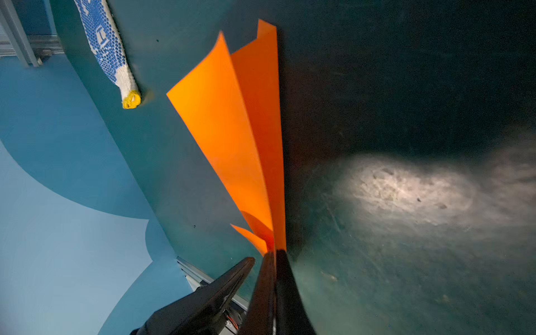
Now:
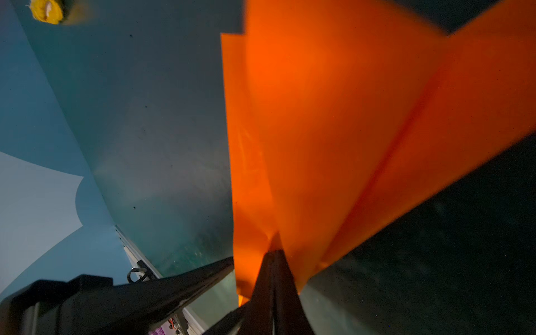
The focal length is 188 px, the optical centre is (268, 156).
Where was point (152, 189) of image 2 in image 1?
[207, 200]
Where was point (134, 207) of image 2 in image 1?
[194, 225]
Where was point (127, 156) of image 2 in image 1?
[187, 182]
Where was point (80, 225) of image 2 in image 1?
[151, 261]
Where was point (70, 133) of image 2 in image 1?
[137, 185]
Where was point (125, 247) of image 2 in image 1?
[187, 276]
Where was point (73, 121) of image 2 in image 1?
[140, 174]
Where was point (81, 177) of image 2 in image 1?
[147, 220]
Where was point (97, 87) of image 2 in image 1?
[163, 139]
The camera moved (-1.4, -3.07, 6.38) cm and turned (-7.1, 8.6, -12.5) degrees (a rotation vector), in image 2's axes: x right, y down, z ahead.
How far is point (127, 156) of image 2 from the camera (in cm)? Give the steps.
Same point in image 1: (187, 182)
Lens distortion: small
With the camera's turn undone = (187, 182) rotated by (7.1, -8.6, 12.5) degrees = (150, 137)
Shift in x = 150 - 127 = 23 px
Pixels from centre = 150 - 268 = -118 px
Depth = (focal length · move right - pixels from centre · move ahead) / shift = (188 · (-1.4) - (-118) · 6.38) / 23 = (-263.2 - (-752.84)) / 23 = 489.64 / 23 = 21.3 cm
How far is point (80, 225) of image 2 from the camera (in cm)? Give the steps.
Same point in image 1: (151, 261)
Lens distortion: small, but non-square pixels can throw off triangulation
Estimated depth ≈ 50.5 cm
